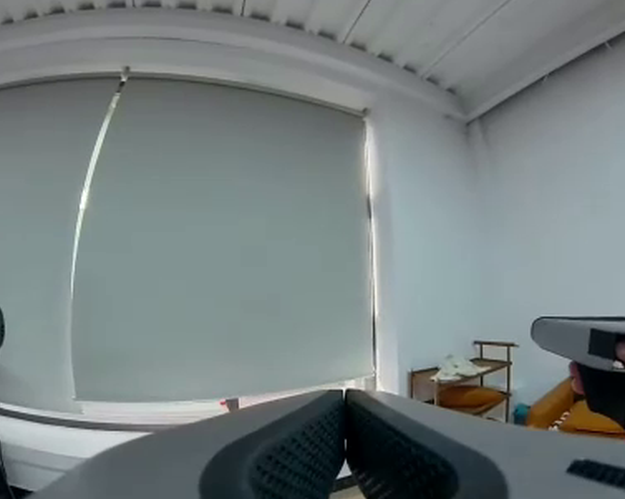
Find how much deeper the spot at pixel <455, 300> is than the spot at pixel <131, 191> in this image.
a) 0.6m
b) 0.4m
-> b)
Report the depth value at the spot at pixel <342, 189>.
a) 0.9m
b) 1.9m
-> b)
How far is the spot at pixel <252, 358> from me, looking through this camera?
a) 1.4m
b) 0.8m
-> a)
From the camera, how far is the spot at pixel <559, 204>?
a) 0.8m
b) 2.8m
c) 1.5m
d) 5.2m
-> c)
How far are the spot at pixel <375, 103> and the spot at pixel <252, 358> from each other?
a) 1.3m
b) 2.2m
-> b)
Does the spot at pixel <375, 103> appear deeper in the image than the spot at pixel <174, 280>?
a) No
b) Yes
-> b)
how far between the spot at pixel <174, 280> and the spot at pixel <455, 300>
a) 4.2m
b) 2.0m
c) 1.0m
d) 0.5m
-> b)
